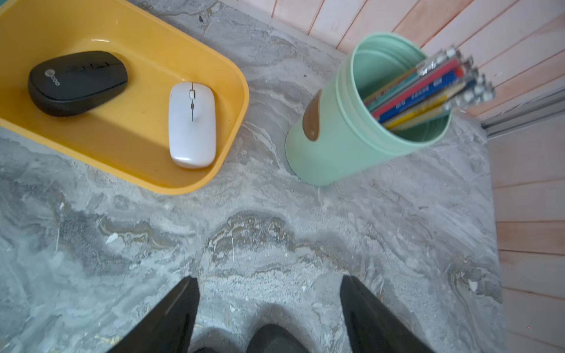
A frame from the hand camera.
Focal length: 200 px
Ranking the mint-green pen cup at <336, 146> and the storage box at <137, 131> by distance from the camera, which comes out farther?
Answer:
storage box
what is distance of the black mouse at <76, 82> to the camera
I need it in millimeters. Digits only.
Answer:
220
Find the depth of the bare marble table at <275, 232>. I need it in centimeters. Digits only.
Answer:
27.6
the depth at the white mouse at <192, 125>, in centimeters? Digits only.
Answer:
24.7
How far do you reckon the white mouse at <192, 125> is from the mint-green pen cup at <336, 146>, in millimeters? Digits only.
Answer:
175
